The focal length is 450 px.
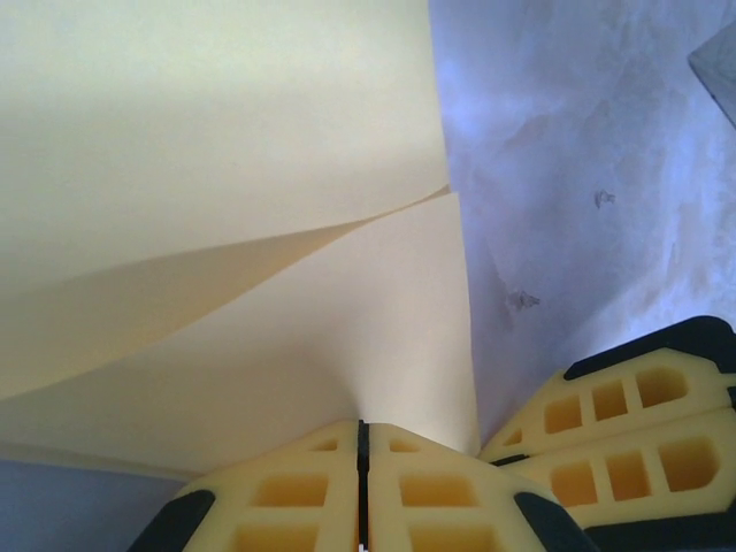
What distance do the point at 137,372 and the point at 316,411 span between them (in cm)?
3.4

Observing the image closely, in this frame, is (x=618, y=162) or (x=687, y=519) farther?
(x=618, y=162)

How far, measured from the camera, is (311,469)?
71mm

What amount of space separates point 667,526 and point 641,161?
5.22 inches

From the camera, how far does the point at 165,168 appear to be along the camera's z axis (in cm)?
6.7

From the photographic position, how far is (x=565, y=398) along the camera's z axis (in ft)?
0.39

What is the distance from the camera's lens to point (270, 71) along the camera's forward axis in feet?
0.25

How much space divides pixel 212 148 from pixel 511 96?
0.264 feet

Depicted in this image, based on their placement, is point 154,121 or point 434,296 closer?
point 154,121

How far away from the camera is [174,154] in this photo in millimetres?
67

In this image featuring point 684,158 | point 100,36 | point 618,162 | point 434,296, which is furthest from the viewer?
point 684,158

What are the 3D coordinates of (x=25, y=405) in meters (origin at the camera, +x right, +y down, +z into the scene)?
(-0.045, 0.017, 0.060)

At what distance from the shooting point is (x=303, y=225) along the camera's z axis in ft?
0.27

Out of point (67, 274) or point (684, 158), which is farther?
point (684, 158)

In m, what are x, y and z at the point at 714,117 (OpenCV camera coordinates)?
(0.166, -0.076, 0.210)

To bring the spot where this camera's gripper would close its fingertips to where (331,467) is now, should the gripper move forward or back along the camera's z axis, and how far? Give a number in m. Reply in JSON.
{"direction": "back", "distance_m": 0.022}

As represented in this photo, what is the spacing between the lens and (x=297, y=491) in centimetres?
7.2

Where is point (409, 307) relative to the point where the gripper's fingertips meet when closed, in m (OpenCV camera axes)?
(0.010, -0.028, 0.007)

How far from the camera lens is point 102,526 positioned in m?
0.07

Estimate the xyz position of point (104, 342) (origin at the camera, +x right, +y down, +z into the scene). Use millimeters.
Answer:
(-37, 9, 65)

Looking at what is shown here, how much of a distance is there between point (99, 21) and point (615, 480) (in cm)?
12.4

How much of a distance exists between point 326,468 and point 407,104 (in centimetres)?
7.2

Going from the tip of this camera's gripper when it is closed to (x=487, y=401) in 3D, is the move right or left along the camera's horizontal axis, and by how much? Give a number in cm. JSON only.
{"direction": "right", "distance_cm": 3.4}

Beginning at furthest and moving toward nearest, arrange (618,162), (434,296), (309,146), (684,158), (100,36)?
(684,158), (618,162), (434,296), (309,146), (100,36)

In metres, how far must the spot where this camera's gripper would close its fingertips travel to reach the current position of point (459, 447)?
0.04

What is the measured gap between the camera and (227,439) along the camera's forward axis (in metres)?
0.08

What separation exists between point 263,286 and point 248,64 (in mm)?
37
